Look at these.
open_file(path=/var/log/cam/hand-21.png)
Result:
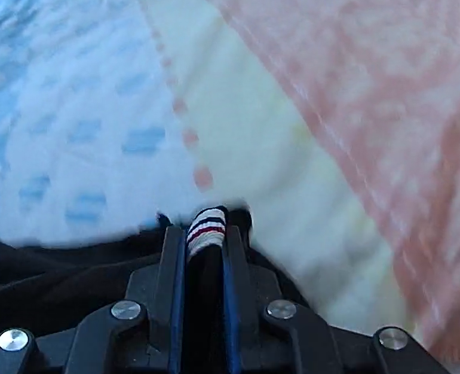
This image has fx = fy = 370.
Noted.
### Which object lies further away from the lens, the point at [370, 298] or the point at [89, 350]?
The point at [370, 298]

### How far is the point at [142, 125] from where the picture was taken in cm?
About 23.6 cm

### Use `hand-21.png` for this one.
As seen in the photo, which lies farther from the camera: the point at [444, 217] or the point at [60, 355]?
The point at [444, 217]

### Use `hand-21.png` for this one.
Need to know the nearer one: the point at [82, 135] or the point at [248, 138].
The point at [248, 138]

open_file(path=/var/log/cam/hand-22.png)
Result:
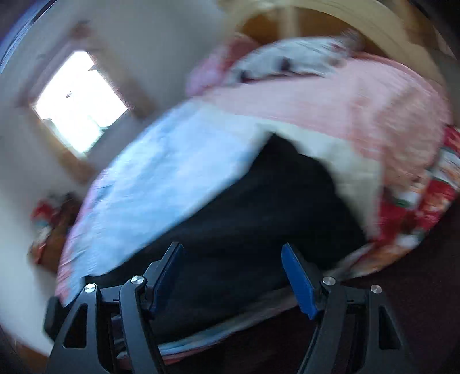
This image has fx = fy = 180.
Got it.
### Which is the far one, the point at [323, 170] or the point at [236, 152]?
The point at [236, 152]

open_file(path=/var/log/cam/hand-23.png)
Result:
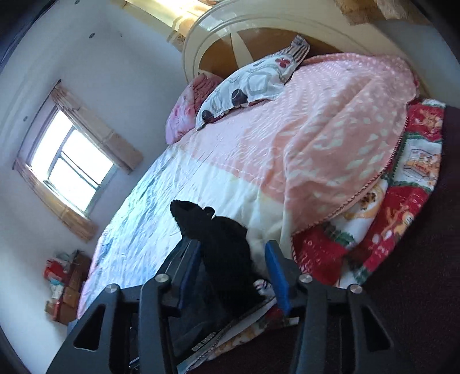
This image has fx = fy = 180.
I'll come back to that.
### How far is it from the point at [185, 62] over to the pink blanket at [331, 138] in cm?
About 148.6 cm

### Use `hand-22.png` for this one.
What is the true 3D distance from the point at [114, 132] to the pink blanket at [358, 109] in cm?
About 256.2 cm

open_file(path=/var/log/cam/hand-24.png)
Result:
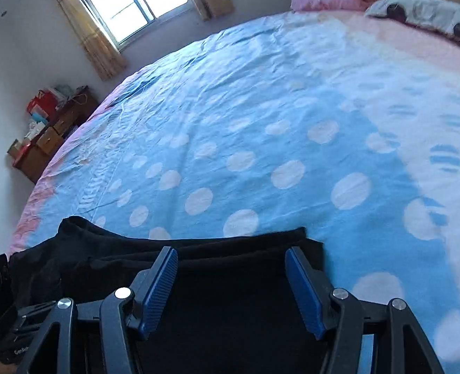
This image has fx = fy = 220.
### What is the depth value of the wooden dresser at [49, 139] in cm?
About 144.6 cm

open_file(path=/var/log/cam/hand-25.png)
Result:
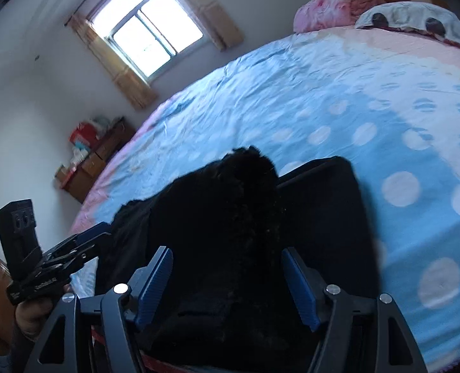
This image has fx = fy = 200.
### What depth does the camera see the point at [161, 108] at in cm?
About 127.1 cm

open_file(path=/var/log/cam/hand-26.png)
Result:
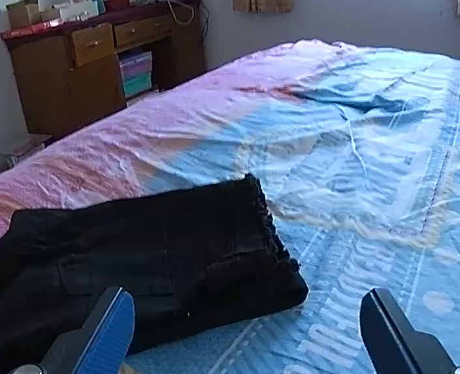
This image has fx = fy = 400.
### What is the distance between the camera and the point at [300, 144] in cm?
About 63.5 cm

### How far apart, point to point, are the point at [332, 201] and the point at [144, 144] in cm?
About 31.8 cm

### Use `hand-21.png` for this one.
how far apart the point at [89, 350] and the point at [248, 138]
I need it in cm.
About 15.8 cm

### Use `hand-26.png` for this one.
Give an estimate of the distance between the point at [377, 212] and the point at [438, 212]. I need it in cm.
About 7.7 cm

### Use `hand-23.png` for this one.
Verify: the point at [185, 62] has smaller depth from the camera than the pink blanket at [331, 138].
No

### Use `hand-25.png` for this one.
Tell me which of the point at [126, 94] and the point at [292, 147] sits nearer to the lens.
The point at [292, 147]

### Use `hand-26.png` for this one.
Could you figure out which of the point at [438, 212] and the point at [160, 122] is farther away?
The point at [160, 122]

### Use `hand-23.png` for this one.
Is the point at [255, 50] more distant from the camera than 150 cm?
No

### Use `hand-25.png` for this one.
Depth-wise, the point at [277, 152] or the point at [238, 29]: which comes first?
The point at [277, 152]

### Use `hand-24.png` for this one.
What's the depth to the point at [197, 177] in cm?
About 22.8 cm

